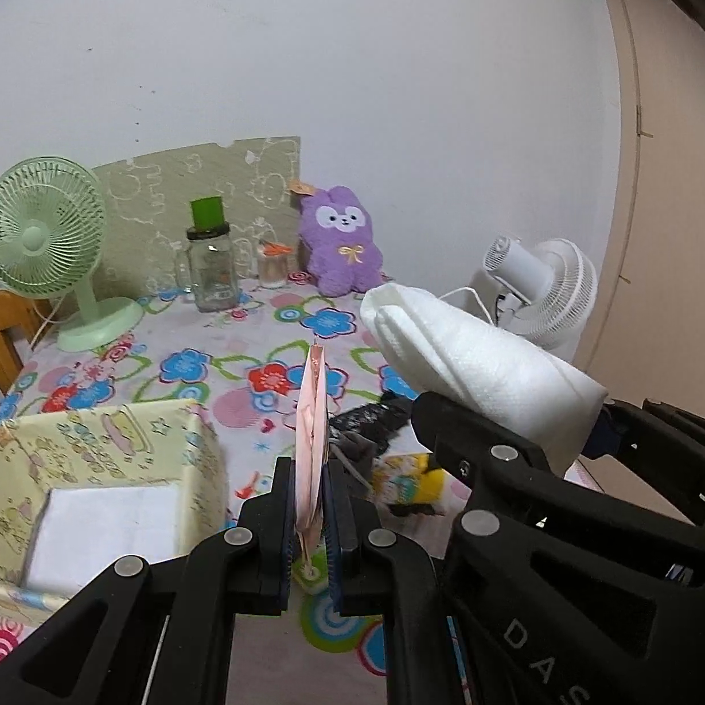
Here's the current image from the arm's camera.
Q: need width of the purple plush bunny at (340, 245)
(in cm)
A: about 13.1 cm
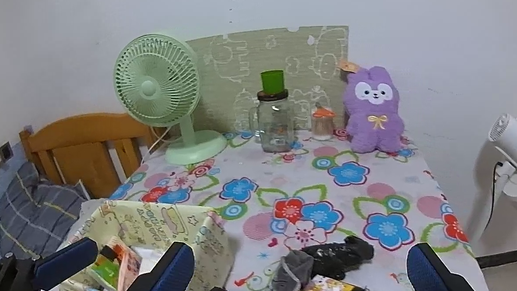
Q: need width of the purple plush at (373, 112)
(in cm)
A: about 13.4 cm
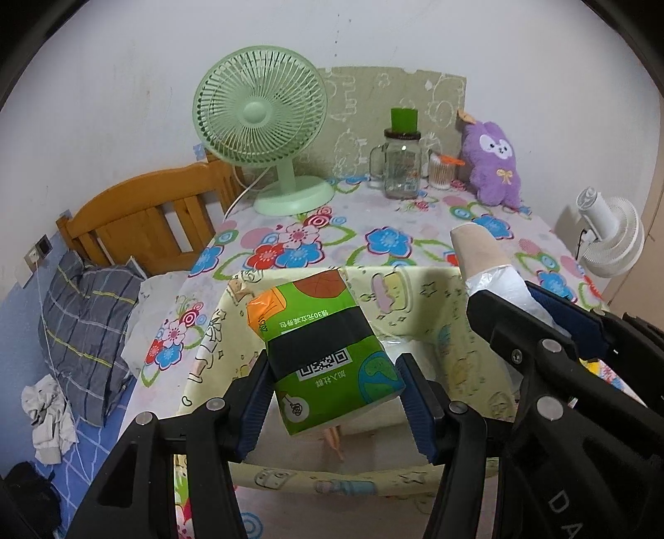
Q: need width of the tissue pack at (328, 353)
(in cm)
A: about 4.8 cm
